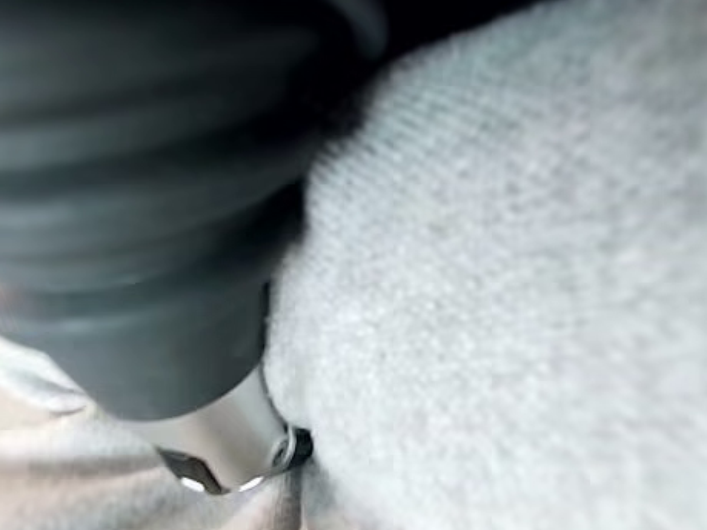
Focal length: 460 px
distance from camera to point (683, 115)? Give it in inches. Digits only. 1.9
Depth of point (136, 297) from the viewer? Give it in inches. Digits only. 2.4
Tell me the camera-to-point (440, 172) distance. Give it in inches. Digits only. 2.4
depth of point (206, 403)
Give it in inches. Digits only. 2.9
